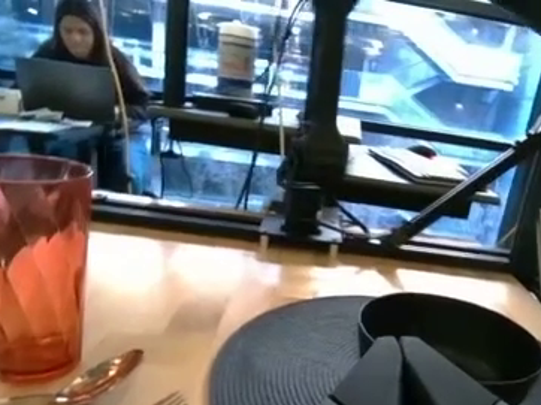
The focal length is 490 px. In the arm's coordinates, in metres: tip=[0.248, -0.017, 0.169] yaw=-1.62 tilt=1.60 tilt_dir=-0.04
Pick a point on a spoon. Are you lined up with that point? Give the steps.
Spoon: at (102, 378)
Where the gripper would land, going straight down: below the image
Error right in the image ≈ -0.164 m
Error up in the image ≈ 0.217 m
Image right, in the arm's axes = (cos(yaw), sin(yaw)) = (cos(-1.62), sin(-1.62)) = (-0.049, -0.999)
Image up, in the arm's axes = (-sin(yaw), cos(yaw)) = (0.999, -0.049)
Move = error right × image right + error up × image up = -0.164 × (-0.049, -0.999) + 0.217 × (0.999, -0.049) = (0.225, 0.153) m
Target = tip + move = (0.248, -0.017) + (0.225, 0.153) = (0.473, 0.136) m
Length of the move = √(0.225² + 0.153²) = 0.272 m
Lined up (within 0.02 m)? 0.272 ≥ 0.02, so no
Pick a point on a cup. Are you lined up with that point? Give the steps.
Cup: at (15, 195)
Where the gripper would land, going straight down: below the image
Error right in the image ≈ -0.222 m
Error up in the image ≈ 0.214 m
Image right, in the arm's axes = (cos(yaw), sin(yaw)) = (cos(-1.62), sin(-1.62)) = (-0.049, -0.999)
Image up, in the arm's axes = (-sin(yaw), cos(yaw)) = (0.999, -0.049)
Move = error right × image right + error up × image up = -0.222 × (-0.049, -0.999) + 0.214 × (0.999, -0.049) = (0.225, 0.211) m
Target = tip + move = (0.248, -0.017) + (0.225, 0.211) = (0.473, 0.194) m
Length of the move = √(0.225² + 0.211²) = 0.308 m
Lined up (within 0.02 m)? 0.308 ≥ 0.02, so no
